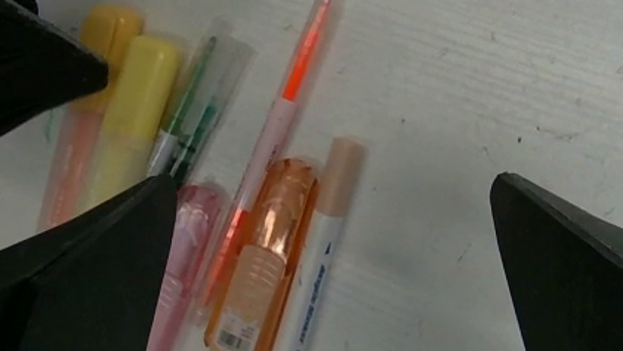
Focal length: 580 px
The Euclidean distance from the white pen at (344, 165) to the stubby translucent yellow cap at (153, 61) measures 8.9 cm.
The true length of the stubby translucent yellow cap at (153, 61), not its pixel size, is 4.2 cm.
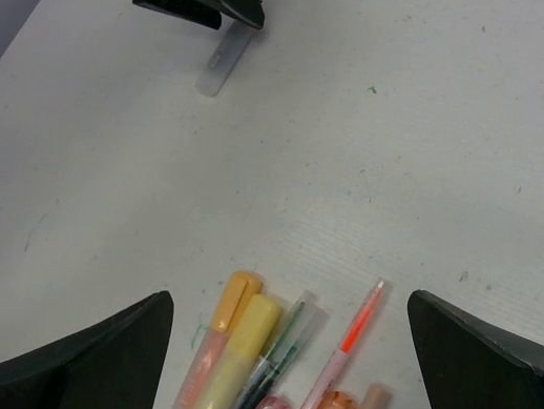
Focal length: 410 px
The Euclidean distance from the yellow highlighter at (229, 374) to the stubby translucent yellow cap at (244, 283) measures 6.1 cm.
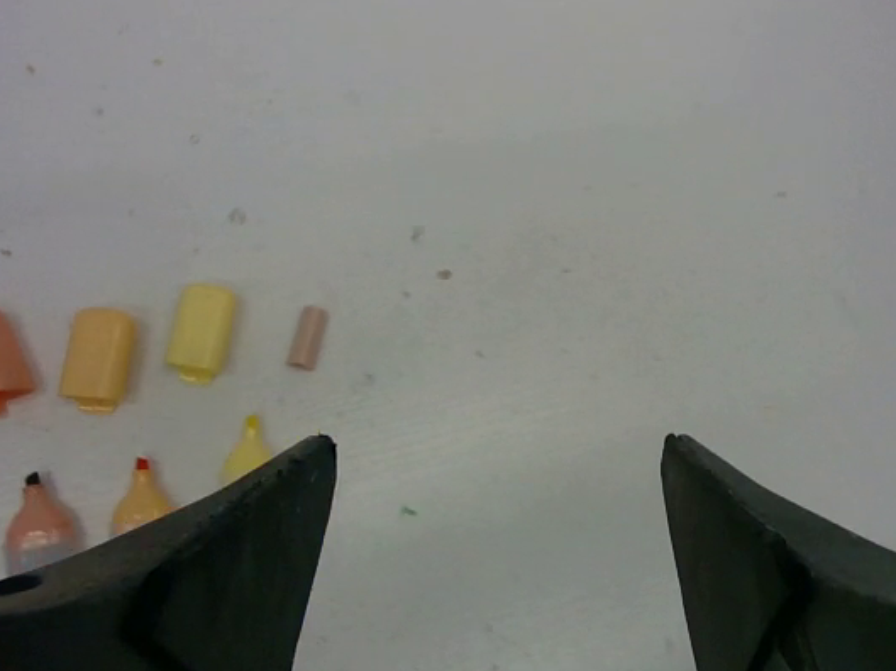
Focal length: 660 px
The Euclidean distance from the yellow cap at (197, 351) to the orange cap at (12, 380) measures 7.0 cm.
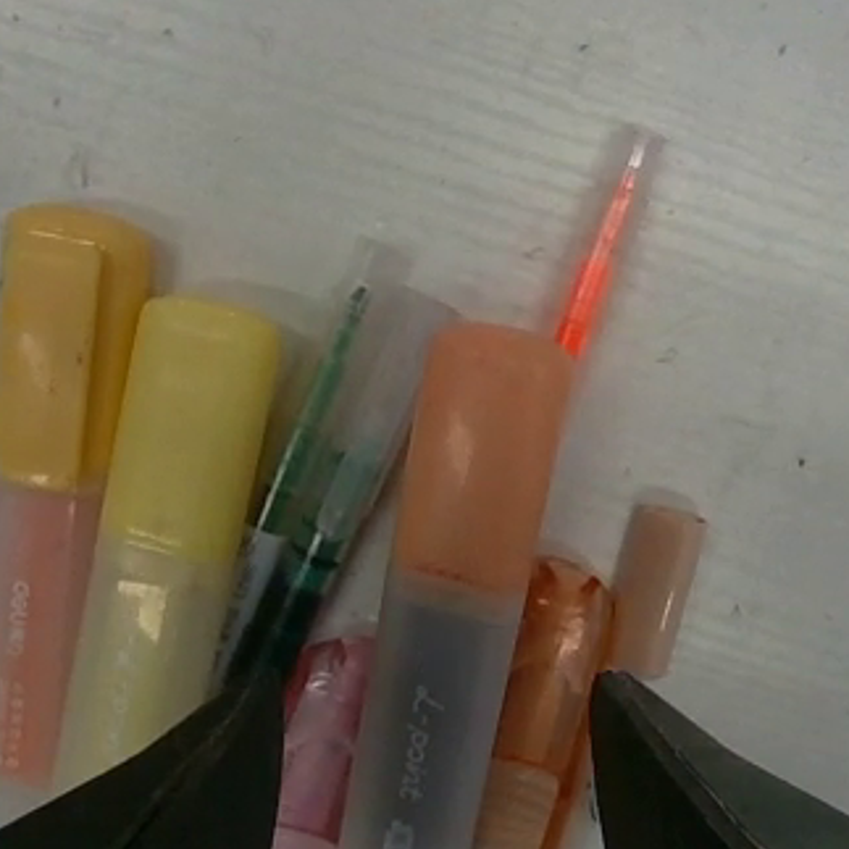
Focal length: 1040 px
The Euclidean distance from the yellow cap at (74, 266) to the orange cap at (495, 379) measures 6.8 cm.
